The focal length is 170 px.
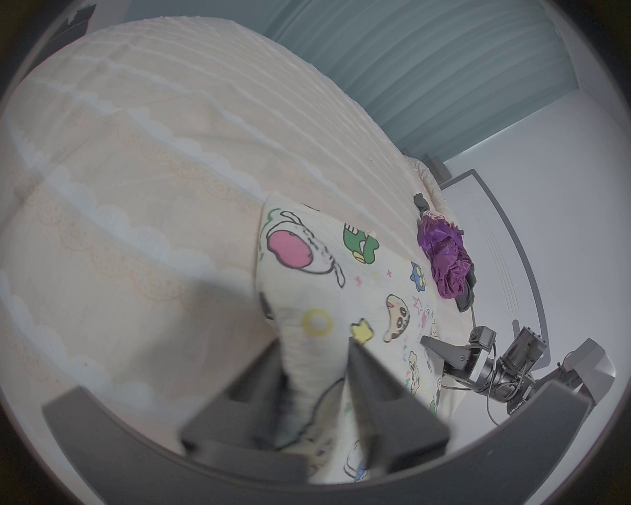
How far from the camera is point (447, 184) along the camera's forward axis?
1.196 meters

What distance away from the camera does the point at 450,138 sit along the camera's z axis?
1.117 metres

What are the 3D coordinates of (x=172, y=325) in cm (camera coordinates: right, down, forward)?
(-6.8, 3.5, 6.2)

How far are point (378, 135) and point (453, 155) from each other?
129.7 cm

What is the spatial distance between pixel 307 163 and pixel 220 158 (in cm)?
10.2

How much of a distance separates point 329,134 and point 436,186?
1.016 m

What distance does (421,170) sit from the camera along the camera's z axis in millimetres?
1007

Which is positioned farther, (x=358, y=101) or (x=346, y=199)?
(x=358, y=101)

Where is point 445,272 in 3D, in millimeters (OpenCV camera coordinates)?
(322, 48, 356)

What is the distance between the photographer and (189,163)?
0.095 meters

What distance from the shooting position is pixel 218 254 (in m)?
0.090

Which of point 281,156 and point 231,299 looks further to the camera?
point 281,156

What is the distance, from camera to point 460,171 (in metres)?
1.137

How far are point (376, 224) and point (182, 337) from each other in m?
0.251

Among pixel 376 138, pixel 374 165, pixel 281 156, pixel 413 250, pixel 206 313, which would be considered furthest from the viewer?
pixel 376 138

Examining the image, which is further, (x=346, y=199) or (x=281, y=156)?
(x=346, y=199)

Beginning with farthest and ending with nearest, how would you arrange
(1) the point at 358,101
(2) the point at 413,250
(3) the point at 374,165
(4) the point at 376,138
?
1. (1) the point at 358,101
2. (4) the point at 376,138
3. (3) the point at 374,165
4. (2) the point at 413,250

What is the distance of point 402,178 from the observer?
22.65 inches

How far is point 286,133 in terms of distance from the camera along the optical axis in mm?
185

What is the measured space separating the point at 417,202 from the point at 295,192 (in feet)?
1.870

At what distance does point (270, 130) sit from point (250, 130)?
2.9 cm

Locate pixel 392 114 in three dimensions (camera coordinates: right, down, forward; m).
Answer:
(0.602, -1.069, 1.019)

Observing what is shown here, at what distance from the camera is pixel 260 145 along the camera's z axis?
148mm
